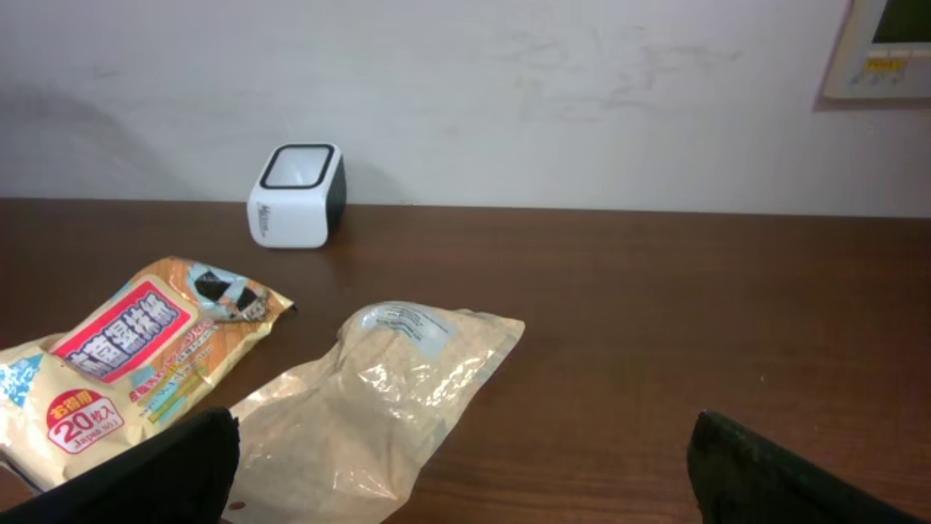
The distance from the fingertips to the yellow snack bag at x=105, y=380 is thirty-one centimetres.
In the photo, the white packet at x=346, y=422 is found to the left of the gripper.
The along-axis distance from the fingertips to the white packet at x=346, y=422 works out to fifteen centimetres.
